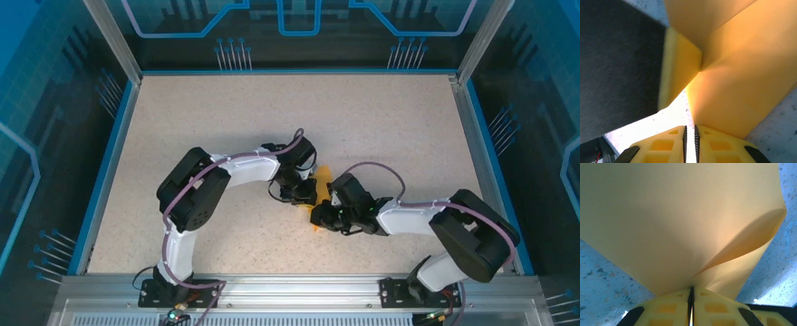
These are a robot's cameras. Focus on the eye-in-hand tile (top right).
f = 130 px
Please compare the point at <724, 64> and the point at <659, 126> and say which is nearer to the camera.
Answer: the point at <724, 64>
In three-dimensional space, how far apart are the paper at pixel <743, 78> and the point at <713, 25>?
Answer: approx. 1.3in
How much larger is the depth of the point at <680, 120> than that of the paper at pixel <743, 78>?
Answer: approx. 1.7in
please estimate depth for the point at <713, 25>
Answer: approx. 2.9in
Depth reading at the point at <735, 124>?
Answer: approx. 3.0in
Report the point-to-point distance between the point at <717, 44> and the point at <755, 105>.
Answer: approx. 1.5in
